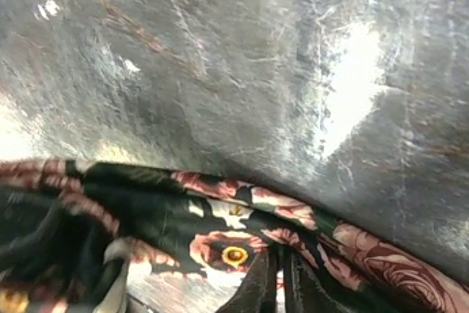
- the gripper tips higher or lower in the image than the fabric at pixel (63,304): Higher.
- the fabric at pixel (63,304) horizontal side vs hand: Left.
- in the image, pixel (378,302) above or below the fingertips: Below.
